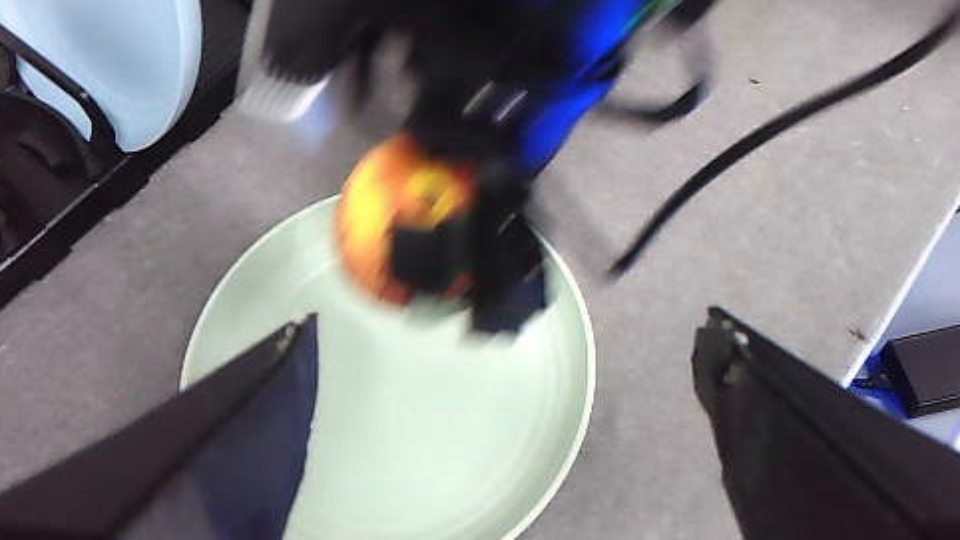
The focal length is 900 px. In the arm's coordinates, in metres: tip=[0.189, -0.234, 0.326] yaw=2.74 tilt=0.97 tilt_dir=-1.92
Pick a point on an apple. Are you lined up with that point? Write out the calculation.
Apple: pixel (373, 218)
Where the gripper would land if lowered straight down: below the picture
Gap right in the picture ≈ -0.056 m
Gap up in the picture ≈ 0.103 m
Picture right, in the arm's axes = (cos(yaw), sin(yaw)) = (cos(2.74), sin(2.74)) = (-0.920, 0.391)
Picture up, in the arm's axes = (-sin(yaw), cos(yaw)) = (-0.391, -0.920)
Move = gap right × picture right + gap up × picture up = -0.056 × (-0.920, 0.391) + 0.103 × (-0.391, -0.920) = (0.011, -0.117) m
Goal = tip + move = (0.189, -0.234) + (0.011, -0.117) = (0.200, -0.351) m
Distance to move = √(0.011² + (-0.117)²) = 0.118 m
Lined up (within 0.02 m)? 0.118 ≥ 0.02, so no
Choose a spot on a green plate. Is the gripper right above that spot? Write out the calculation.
Green plate: pixel (399, 459)
Where the gripper would land if lowered straight down: below the picture
Gap right in the picture ≈ -0.077 m
Gap up in the picture ≈ 0.078 m
Picture right, in the arm's axes = (cos(yaw), sin(yaw)) = (cos(2.74), sin(2.74)) = (-0.920, 0.391)
Picture up, in the arm's axes = (-sin(yaw), cos(yaw)) = (-0.391, -0.920)
Move = gap right × picture right + gap up × picture up = -0.077 × (-0.920, 0.391) + 0.078 × (-0.391, -0.920) = (0.040, -0.102) m
Goal = tip + move = (0.189, -0.234) + (0.040, -0.102) = (0.229, -0.336) m
Distance to move = √(0.040² + (-0.102)²) = 0.110 m
Lined up (within 0.02 m)? 0.110 ≥ 0.02, so no
